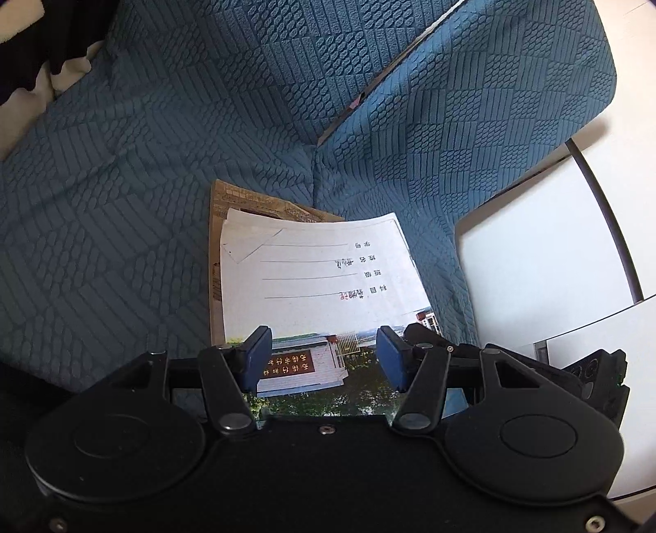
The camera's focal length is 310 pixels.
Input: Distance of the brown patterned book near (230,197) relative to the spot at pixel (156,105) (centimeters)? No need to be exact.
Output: Approximately 15 cm.
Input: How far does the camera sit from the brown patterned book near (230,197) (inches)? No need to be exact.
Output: It's about 12 in away.
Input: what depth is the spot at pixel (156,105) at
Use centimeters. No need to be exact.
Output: About 29 cm.
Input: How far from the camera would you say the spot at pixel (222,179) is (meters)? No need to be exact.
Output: Around 0.31 m.
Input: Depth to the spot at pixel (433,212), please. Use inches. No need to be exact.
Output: The depth is 23 in.
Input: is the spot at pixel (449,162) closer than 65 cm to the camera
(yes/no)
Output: Yes
